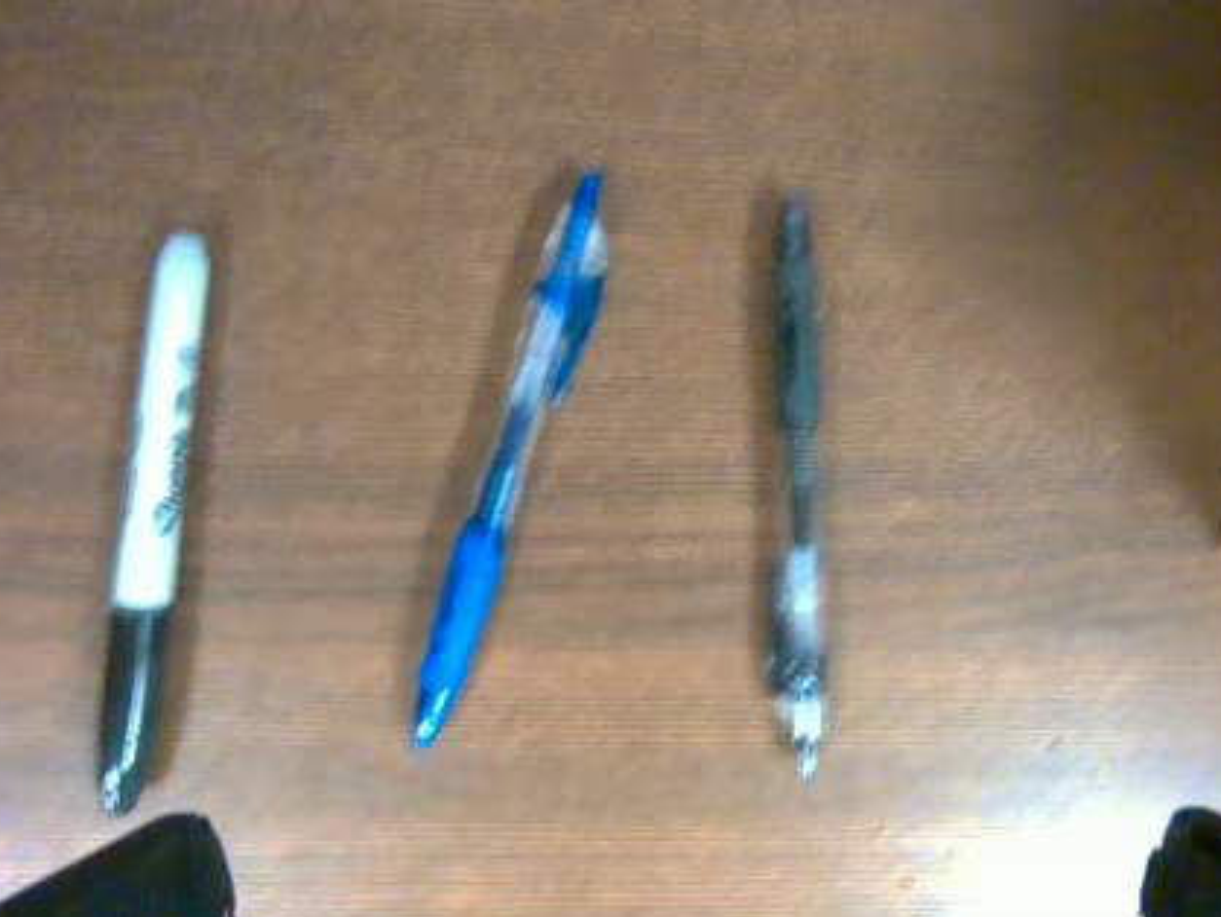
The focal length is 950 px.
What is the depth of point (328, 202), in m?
0.227
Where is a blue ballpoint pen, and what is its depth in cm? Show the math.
Position in the image: (568, 296)
Endpoints: (430, 743), (601, 185)
Size in the image = √((601 - 430)² + (743 - 185)²) = 584 px
Physical size ≈ 14.1 cm
Distance from the camera = focal length · physical size / size in the image = 950 · 14.1 / 584 = 22.9 cm
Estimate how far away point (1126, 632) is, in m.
0.255
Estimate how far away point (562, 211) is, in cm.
22.9
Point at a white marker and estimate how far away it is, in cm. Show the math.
Position in the image: (179, 290)
Endpoints: (117, 813), (186, 230)
Size in the image = √((186 - 117)² + (813 - 230)²) = 587 px
Physical size ≈ 13.9 cm
Distance from the camera = focal length · physical size / size in the image = 950 · 13.9 / 587 = 22.5 cm
